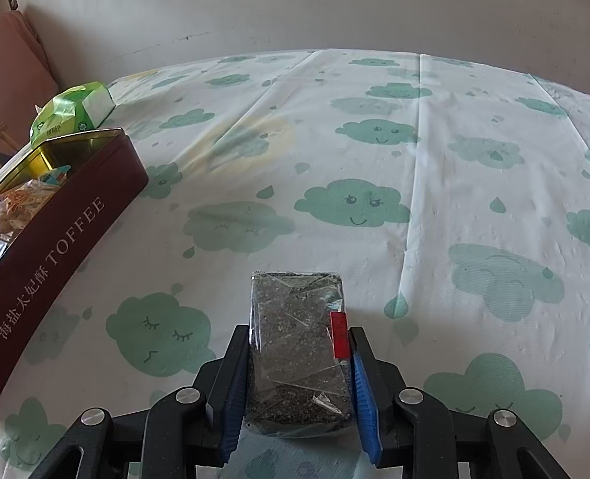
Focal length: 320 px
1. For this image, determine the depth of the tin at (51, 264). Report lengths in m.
approximately 0.170m
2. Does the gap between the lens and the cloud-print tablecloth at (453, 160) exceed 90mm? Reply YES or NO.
YES
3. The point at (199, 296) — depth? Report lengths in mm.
approximately 161mm
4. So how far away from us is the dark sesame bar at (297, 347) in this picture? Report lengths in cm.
approximately 10.5cm
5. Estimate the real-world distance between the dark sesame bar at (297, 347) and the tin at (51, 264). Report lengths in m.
approximately 0.177m
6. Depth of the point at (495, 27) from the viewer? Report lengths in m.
approximately 0.719m
